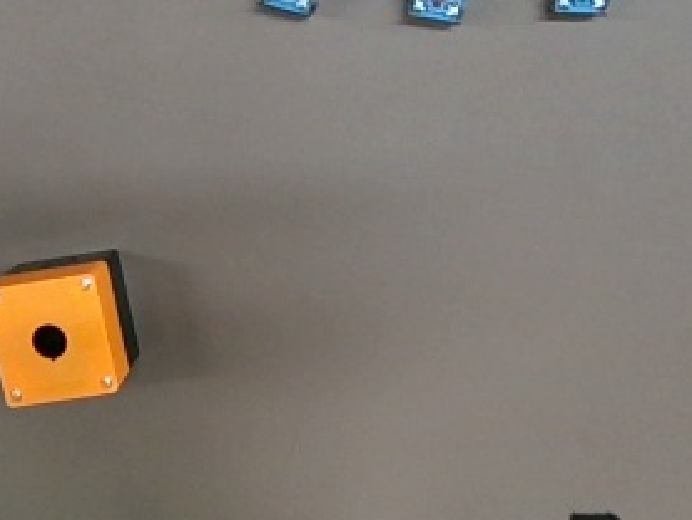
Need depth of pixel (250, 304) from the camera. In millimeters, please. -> 661 mm
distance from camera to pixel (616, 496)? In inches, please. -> 27.3 in
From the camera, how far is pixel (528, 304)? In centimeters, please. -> 65.8 cm
